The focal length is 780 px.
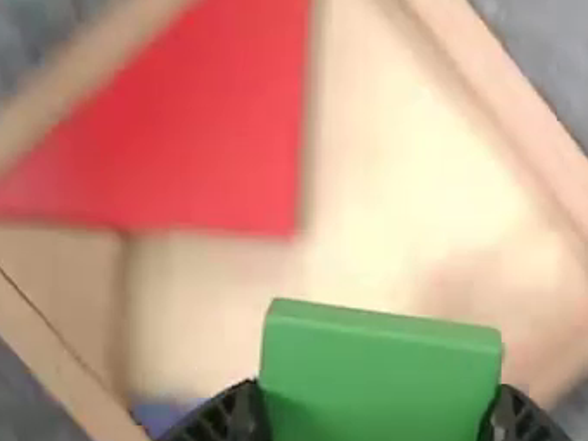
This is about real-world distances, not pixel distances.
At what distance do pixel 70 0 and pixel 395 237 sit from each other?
0.09 meters

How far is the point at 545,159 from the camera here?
17.2cm

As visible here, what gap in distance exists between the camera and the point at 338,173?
0.578ft

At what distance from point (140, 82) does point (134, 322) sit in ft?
0.17

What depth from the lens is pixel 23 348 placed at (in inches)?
6.92

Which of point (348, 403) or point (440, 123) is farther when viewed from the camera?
point (440, 123)

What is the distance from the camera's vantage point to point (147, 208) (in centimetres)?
17.1

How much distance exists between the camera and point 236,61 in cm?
17.0

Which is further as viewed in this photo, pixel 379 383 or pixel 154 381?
pixel 154 381

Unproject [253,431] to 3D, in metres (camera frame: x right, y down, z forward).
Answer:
(-0.006, 0.031, 0.115)

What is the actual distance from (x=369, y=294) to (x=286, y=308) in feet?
0.18

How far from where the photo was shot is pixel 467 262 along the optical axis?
0.575 feet

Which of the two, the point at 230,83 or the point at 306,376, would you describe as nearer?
the point at 306,376

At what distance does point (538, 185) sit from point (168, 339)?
0.293ft

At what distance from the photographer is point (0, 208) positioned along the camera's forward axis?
0.572 feet

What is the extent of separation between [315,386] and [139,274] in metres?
0.07

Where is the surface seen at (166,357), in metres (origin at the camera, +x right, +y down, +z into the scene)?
(-0.028, 0.030, 0.175)

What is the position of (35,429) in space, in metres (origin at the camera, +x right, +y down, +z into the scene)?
(-0.060, 0.049, 0.185)

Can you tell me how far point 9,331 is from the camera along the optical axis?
176 millimetres

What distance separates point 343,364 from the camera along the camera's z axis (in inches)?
4.78
